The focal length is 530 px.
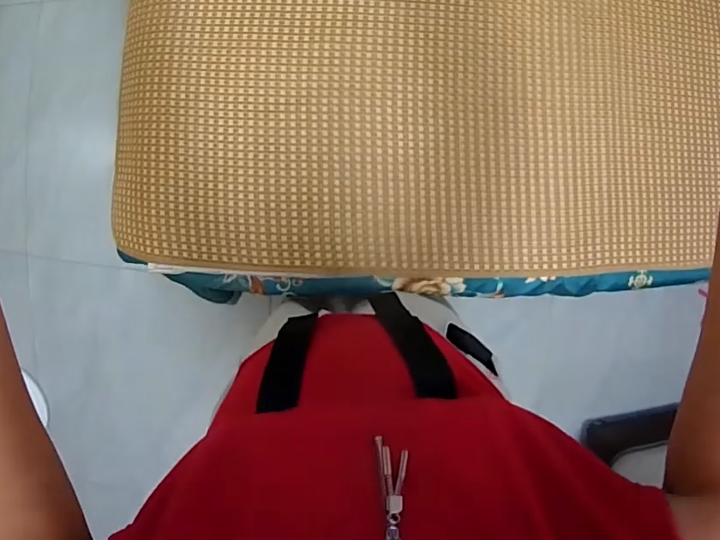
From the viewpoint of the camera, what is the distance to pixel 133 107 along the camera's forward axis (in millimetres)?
928

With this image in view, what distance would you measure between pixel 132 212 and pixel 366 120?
0.485m

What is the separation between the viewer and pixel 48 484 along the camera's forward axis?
0.174 metres

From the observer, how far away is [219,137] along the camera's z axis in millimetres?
904

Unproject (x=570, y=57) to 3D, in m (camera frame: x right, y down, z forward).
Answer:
(0.398, -0.381, 0.871)

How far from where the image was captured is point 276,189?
0.911m

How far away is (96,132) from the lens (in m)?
1.360

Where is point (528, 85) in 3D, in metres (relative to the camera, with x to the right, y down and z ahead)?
(0.309, -0.325, 0.879)

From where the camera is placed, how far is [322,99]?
890 millimetres

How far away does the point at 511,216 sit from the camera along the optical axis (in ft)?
3.043

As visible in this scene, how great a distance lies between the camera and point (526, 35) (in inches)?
33.90

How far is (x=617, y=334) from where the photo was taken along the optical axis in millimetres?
1380

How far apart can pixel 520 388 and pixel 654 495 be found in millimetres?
1479

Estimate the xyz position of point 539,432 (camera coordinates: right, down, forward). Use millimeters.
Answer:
(110, 107, 309)
